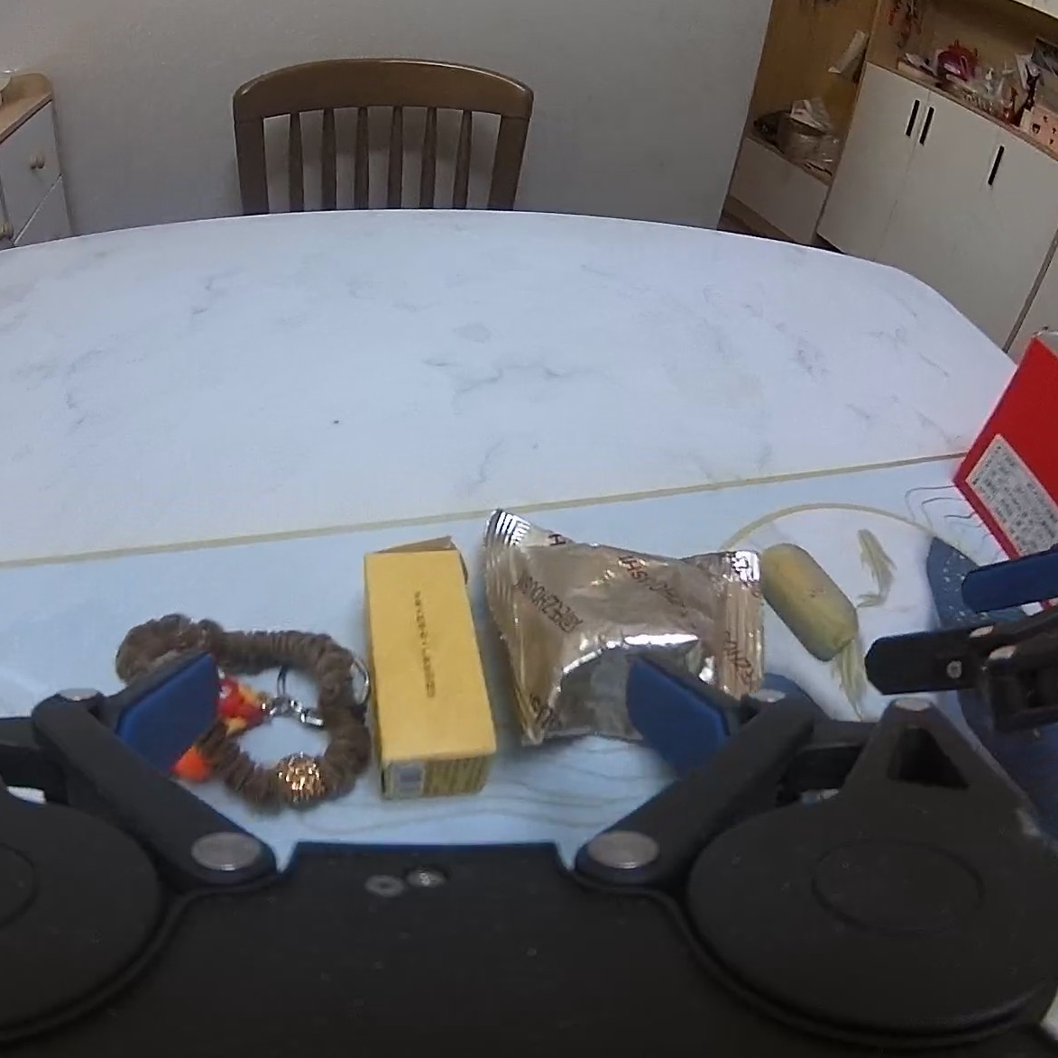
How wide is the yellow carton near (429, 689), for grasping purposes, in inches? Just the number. 1.2
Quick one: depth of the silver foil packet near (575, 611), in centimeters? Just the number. 19.1
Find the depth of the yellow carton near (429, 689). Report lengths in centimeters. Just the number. 17.8
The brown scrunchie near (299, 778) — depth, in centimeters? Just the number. 17.5
